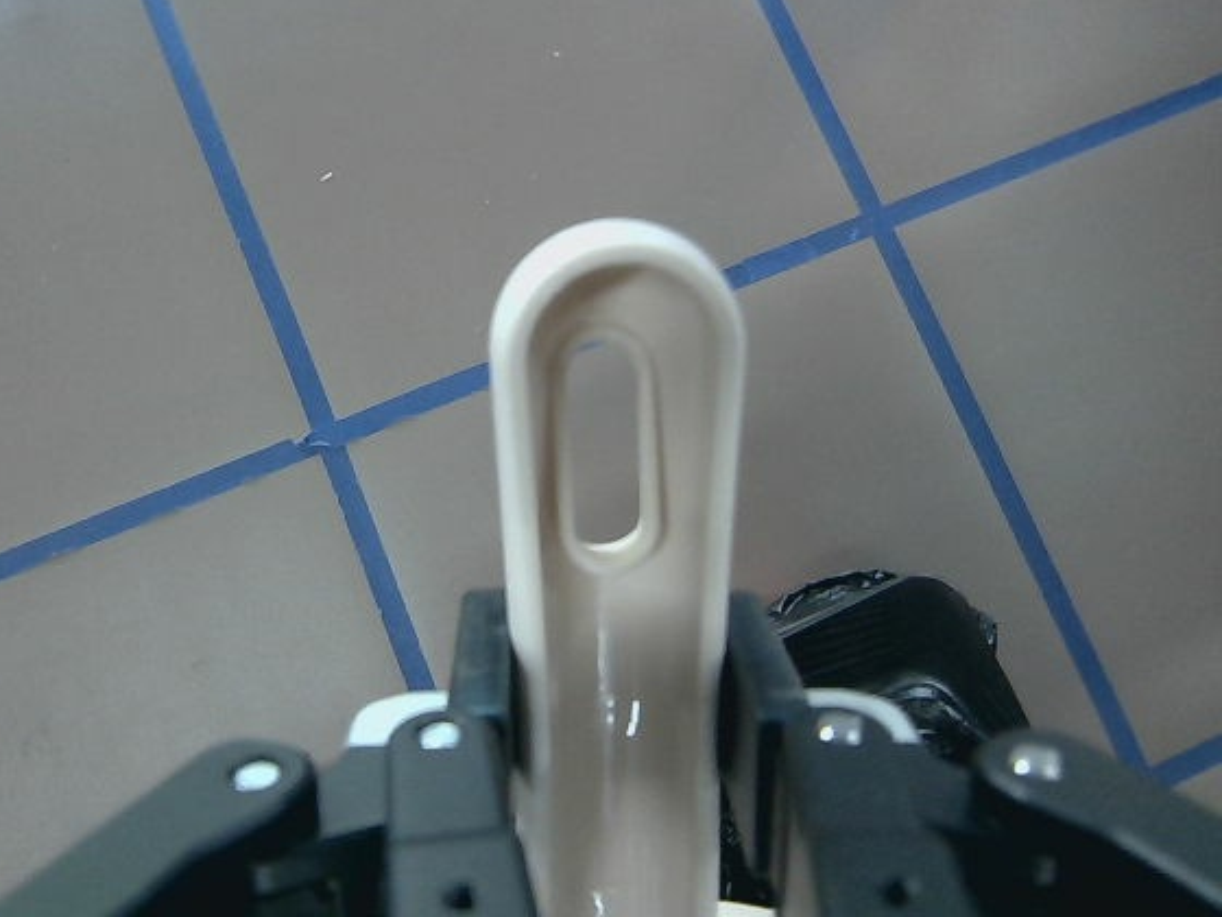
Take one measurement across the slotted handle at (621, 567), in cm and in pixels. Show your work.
Physical size ≈ 3.0 cm
Opposite edges: (507, 567), (727, 567)
Size in the image = 727 - 507 = 220 px
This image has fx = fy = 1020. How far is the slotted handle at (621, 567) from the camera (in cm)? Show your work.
Depth = focal length * physical size / size in the image = 1020 * 3.0 / 220 = 13.9 cm
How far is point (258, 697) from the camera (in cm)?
37.5
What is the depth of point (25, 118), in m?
0.41
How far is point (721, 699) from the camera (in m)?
0.14
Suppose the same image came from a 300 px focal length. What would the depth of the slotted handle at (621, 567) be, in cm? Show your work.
Depth = focal length * physical size / size in the image = 300 * 3.0 / 220 = 4.1 cm
